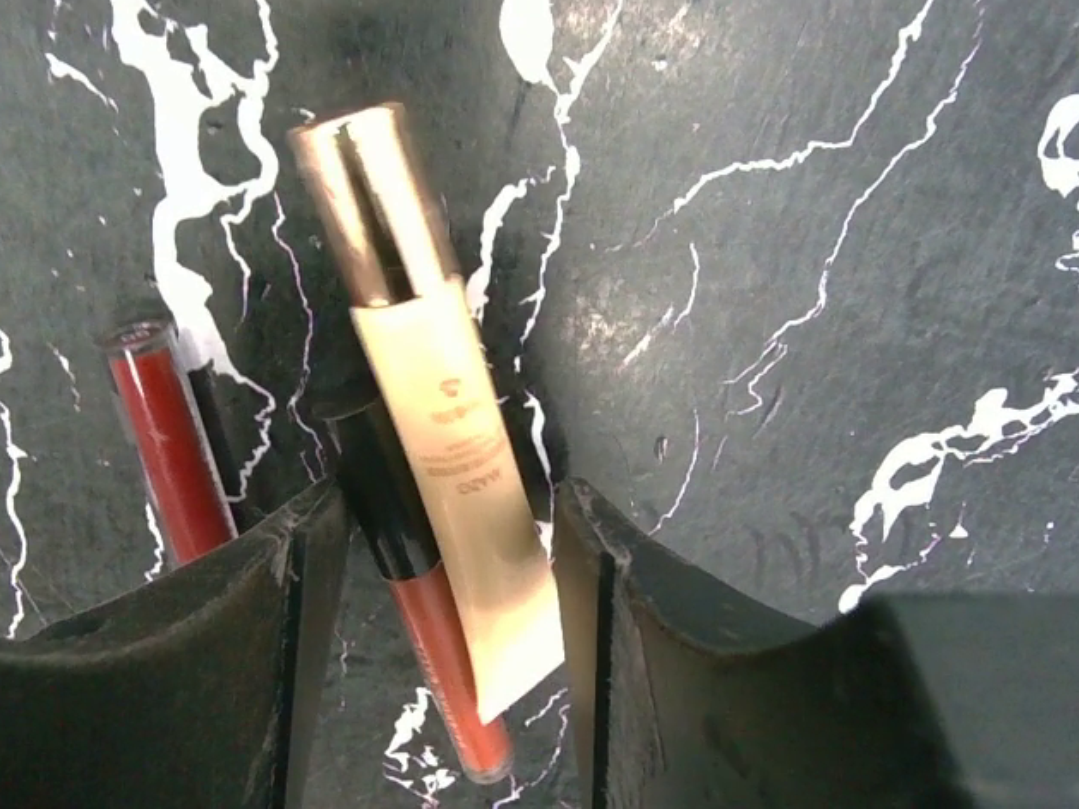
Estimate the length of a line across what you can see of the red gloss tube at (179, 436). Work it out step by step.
Real size ~ 1.2 cm
Endpoints: (137, 449), (203, 429)
Size in the image = sqrt((203 - 137)**2 + (449 - 429)**2) = 69 px
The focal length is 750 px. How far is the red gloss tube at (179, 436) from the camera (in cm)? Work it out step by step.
Distance from the camera = focal length * real size / size in the image = 750 * 1.2 / 69 = 13.0 cm
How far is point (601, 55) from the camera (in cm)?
12.0
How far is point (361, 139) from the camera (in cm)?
10.7
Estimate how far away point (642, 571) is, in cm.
9.3
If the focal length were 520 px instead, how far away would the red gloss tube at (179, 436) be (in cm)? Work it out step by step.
Distance from the camera = focal length * real size / size in the image = 520 * 1.2 / 69 = 9.0 cm
